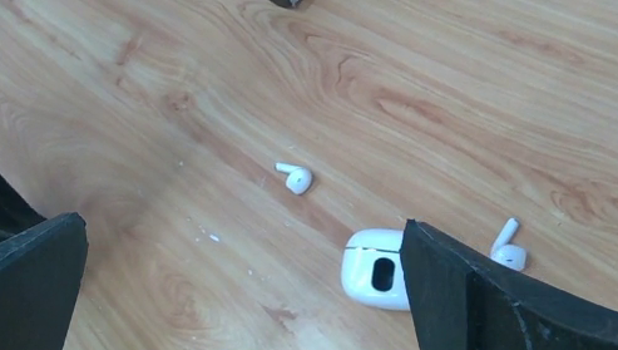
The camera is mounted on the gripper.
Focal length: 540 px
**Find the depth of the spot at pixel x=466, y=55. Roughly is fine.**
about 37 cm

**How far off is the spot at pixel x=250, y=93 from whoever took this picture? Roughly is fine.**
about 41 cm

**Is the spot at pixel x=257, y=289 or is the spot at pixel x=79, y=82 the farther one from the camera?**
the spot at pixel x=79, y=82

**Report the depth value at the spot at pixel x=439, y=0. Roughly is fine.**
about 40 cm

